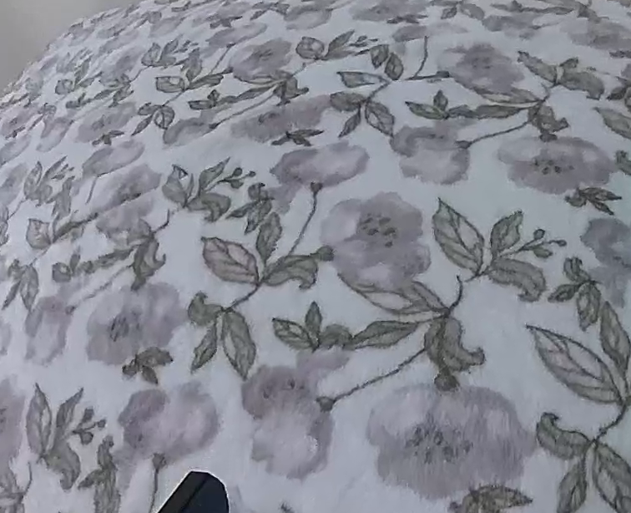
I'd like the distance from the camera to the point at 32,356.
Roughly 33.8 cm.
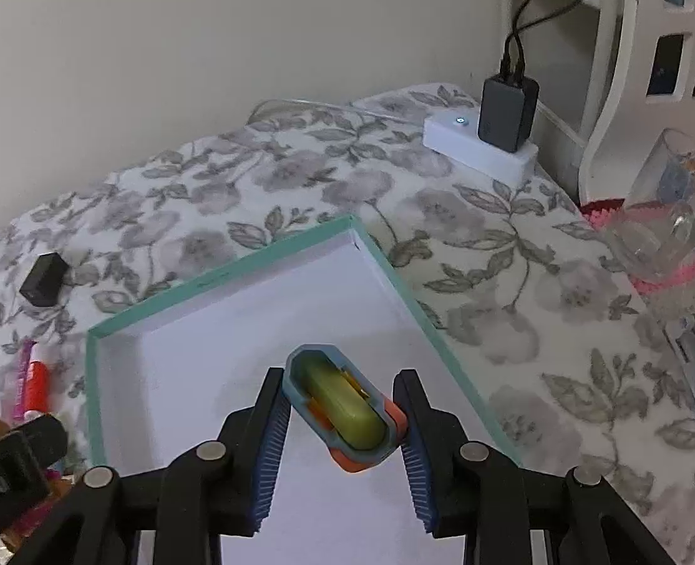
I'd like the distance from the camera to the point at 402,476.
Roughly 20.3 cm.
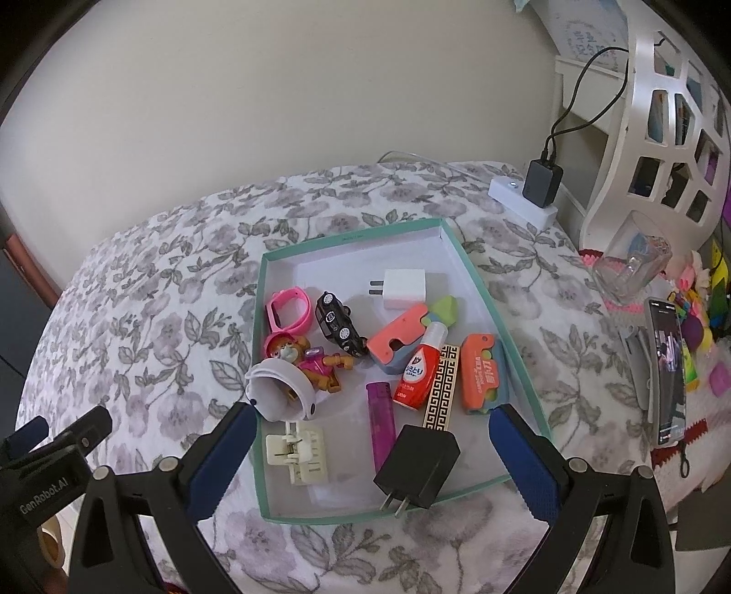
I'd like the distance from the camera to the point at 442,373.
Roughly 23.5 cm.
